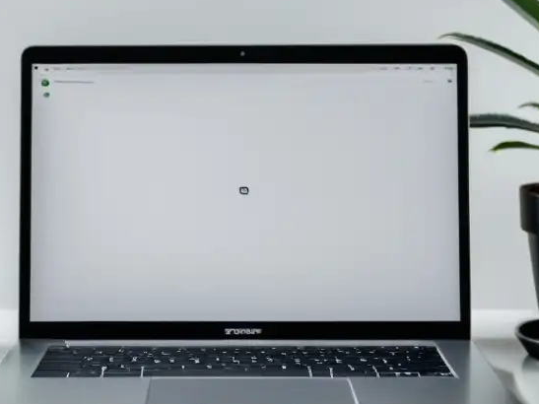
Q1. Need depth of the spot at pixel (407, 132) from the camera. Measure in meters. Roughly is fine. Leave out the unit.
A1. 1.2

Q2. More than 0.75 m between the camera and the laptop at pixel (243, 238)? Write 1 for yes and 0 for no.
A2. 1

Q3. Length of the straight line joining the spot at pixel (407, 132) and the laptop keyboard at pixel (244, 361) in meters? Roughly is fine. Leave out the unit.
A3. 0.2

Q4. Quick one: depth of the laptop keyboard at pixel (244, 361) in meters? Roughly is fine. Leave out the unit.
A4. 1.1

